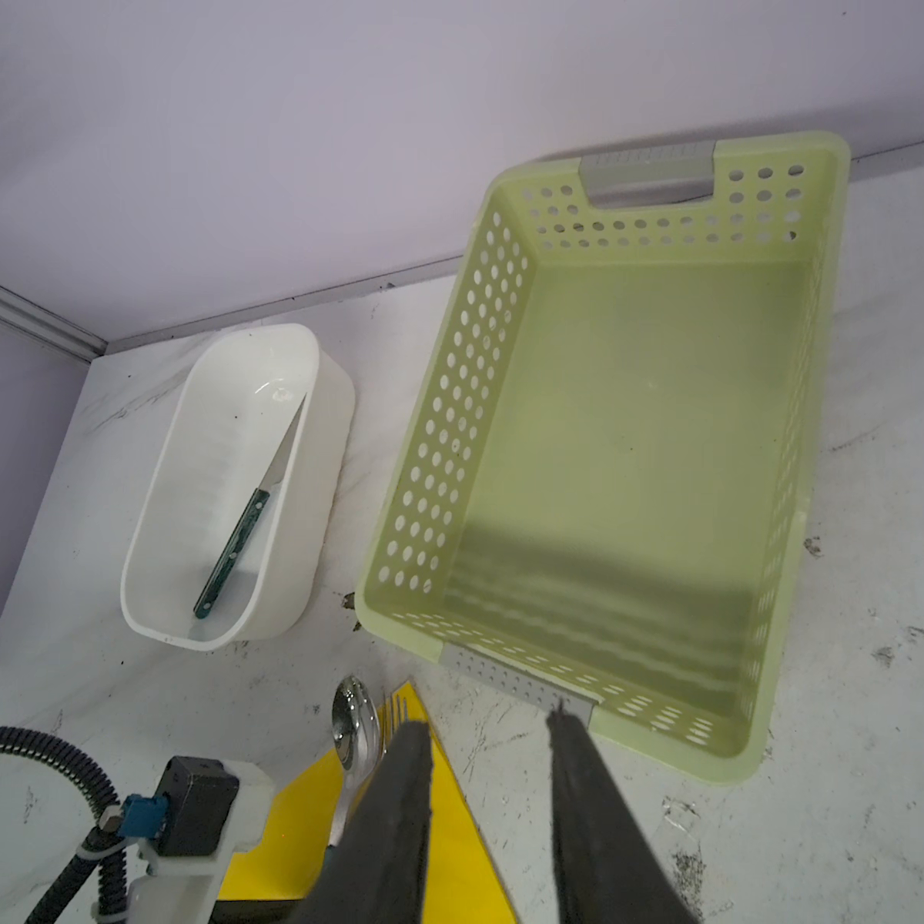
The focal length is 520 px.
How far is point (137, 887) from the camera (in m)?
0.229
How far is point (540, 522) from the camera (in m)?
0.349
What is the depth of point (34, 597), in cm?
59.0
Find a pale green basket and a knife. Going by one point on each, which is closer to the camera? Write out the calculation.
Pale green basket: pixel (591, 533), depth: about 33.2 cm
Knife: pixel (232, 547), depth: about 45.1 cm
Depths: 33.2 < 45.1
Closer: pale green basket
